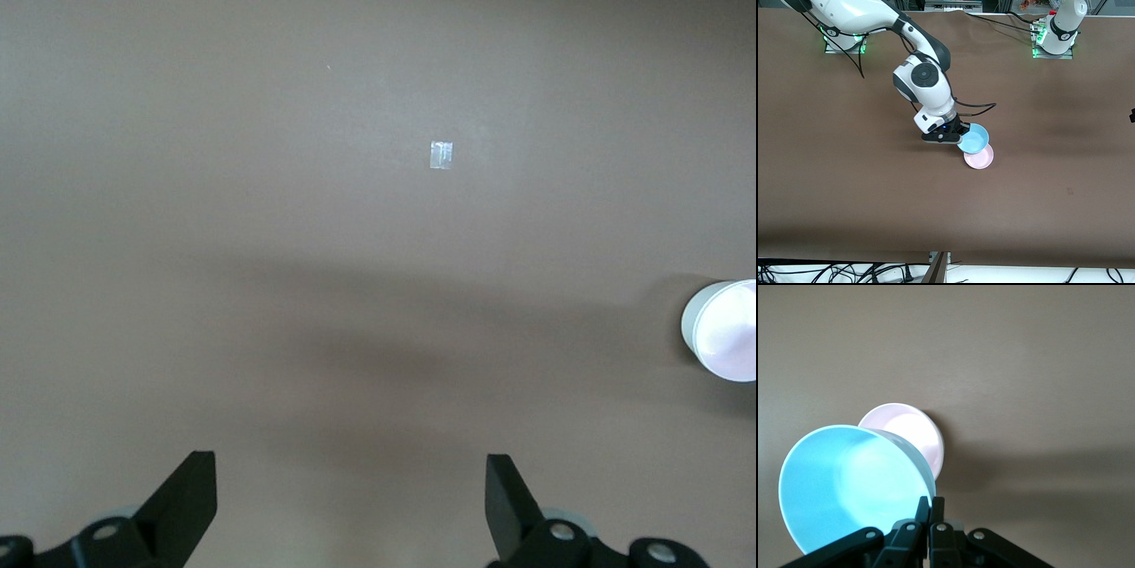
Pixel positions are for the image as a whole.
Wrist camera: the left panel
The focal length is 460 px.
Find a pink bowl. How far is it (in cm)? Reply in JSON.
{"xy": [723, 332], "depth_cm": 55.4}
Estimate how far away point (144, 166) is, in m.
0.553
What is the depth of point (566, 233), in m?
0.549
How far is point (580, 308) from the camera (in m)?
0.568
